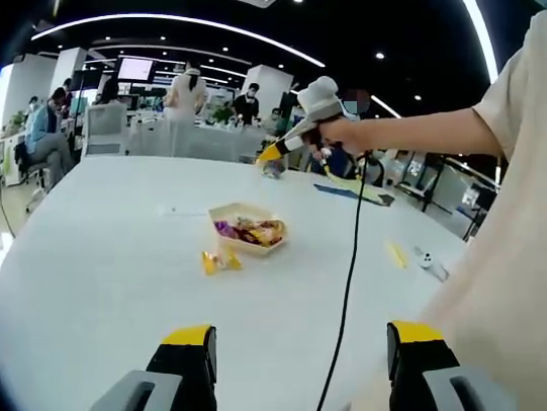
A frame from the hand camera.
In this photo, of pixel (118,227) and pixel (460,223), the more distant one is pixel (460,223).
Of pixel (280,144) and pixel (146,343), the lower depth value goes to pixel (146,343).
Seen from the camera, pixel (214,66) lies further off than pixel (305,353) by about 521.7 centimetres.
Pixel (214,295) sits 32.8 centimetres from the camera.
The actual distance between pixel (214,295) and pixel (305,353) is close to 17.5 centimetres.
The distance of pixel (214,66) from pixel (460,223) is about 794.5 centimetres.
